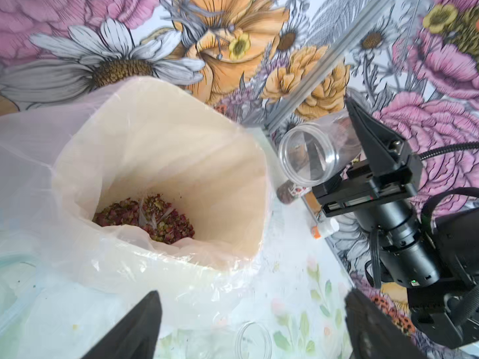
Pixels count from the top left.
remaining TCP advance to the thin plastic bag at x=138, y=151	260 mm.
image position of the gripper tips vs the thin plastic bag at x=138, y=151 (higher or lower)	Lower.
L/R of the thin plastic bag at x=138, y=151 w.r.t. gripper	Left.
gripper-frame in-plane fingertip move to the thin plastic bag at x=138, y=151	Left: 181 mm; down: 33 mm.
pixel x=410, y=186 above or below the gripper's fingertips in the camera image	Above.
